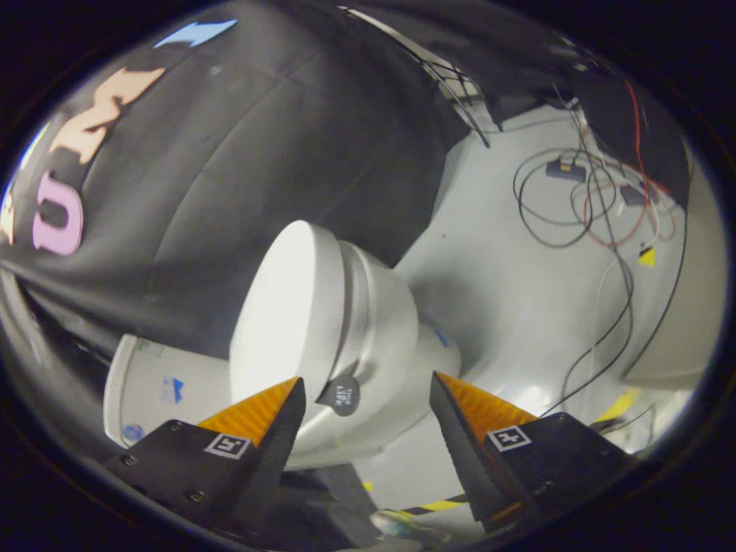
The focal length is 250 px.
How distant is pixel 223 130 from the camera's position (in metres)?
0.432

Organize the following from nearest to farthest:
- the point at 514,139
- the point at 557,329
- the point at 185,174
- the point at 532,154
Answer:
the point at 557,329 → the point at 185,174 → the point at 532,154 → the point at 514,139

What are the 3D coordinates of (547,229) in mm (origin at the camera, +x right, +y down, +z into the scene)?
(399, -123, 447)

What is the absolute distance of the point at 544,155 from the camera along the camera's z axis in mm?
500

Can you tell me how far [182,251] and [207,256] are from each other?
8.1cm

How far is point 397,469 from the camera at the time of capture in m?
0.420

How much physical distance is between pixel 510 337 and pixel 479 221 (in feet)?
1.205

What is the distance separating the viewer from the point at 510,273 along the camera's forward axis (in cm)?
49.6

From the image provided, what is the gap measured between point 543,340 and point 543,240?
0.248 meters

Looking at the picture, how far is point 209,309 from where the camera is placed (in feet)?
2.344

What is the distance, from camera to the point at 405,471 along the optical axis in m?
0.403

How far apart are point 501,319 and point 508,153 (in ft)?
1.946

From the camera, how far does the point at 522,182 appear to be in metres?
0.540

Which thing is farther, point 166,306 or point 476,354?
point 166,306

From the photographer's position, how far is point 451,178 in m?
0.797

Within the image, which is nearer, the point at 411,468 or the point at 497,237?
the point at 411,468

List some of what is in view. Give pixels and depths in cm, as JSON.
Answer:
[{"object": "pale floor", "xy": [521, 307], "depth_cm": 44.1}, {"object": "tank", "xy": [169, 383], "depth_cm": 35.4}]

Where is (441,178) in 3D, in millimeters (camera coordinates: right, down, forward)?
(261, -400, 804)
